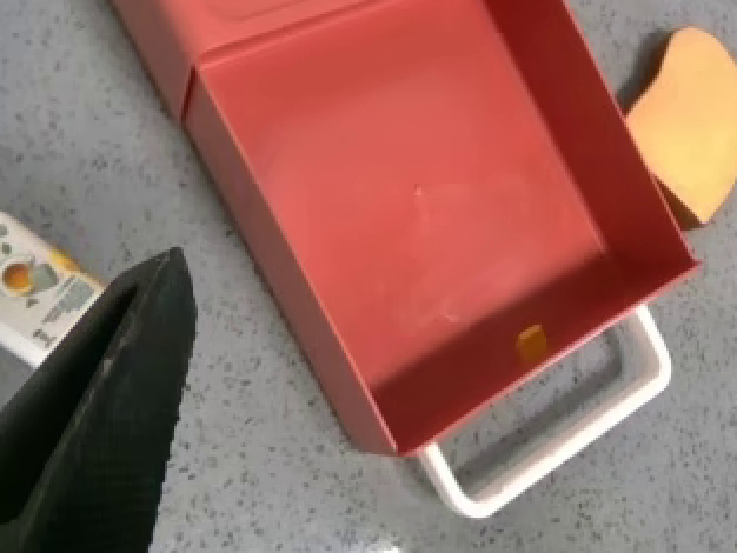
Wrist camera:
camera range to pixel (615,222) - 423 mm
camera range to pixel (64,92) - 365 mm
pixel (36,109) to pixel (64,92) straight line - 15 mm
range to pixel (24,132) - 355 mm
pixel (220,382) camera distance - 358 mm
